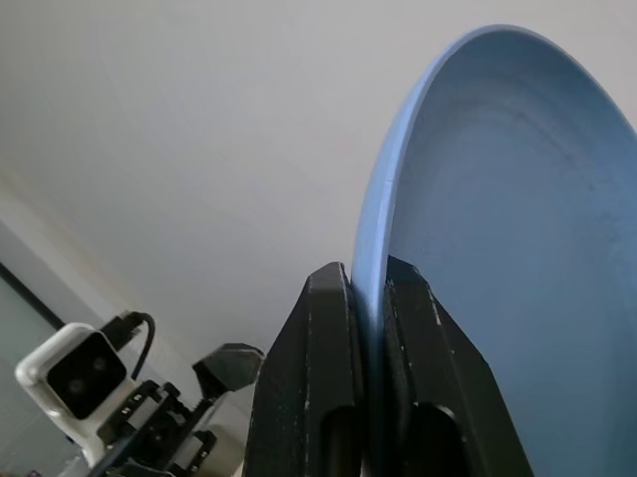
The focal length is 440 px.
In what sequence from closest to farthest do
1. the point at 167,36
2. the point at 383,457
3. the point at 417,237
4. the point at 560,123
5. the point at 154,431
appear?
the point at 383,457
the point at 417,237
the point at 560,123
the point at 154,431
the point at 167,36

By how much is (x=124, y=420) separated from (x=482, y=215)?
23.2cm

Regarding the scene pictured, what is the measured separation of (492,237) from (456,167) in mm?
28

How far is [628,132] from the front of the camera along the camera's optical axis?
0.182m

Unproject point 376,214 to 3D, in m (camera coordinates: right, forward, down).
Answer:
(0.011, 0.080, -0.004)

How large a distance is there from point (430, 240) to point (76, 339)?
23.1 centimetres

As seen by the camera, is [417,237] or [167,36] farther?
[167,36]

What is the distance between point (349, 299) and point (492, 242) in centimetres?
8.9

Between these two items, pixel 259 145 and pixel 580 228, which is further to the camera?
pixel 259 145

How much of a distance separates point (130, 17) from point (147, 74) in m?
0.102

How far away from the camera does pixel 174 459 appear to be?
25.0 centimetres

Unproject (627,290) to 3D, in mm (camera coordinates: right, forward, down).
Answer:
(136, 190, 23)

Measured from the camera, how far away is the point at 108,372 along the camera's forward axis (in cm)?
27.0

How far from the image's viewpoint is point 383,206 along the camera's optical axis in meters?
0.080

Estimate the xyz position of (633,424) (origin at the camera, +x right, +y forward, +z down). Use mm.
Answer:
(122, 165, 72)

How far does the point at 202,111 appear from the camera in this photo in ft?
2.762

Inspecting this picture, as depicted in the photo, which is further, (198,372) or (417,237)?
(198,372)

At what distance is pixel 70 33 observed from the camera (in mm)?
890

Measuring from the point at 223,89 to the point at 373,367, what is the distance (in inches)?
31.68

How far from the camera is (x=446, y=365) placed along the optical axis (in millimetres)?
64

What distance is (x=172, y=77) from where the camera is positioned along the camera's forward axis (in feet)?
2.735

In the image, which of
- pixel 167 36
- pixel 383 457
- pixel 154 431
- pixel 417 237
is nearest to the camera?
pixel 383 457

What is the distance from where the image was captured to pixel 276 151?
812 mm
